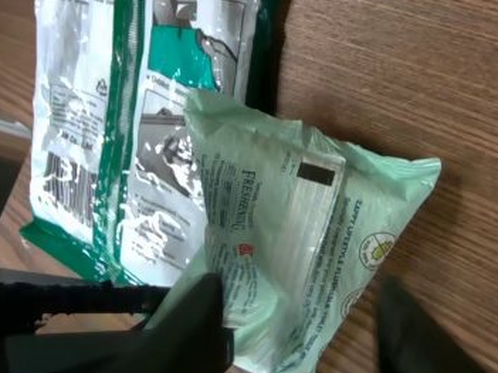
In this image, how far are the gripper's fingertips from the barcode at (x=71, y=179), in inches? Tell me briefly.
roughly 7.1 inches

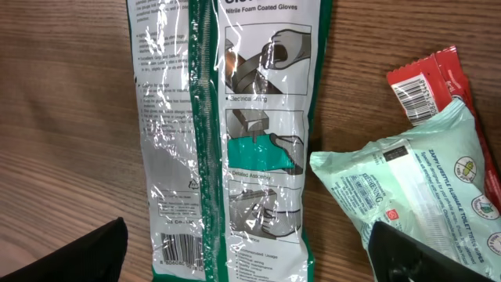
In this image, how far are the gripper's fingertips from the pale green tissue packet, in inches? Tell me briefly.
roughly 3.5 inches

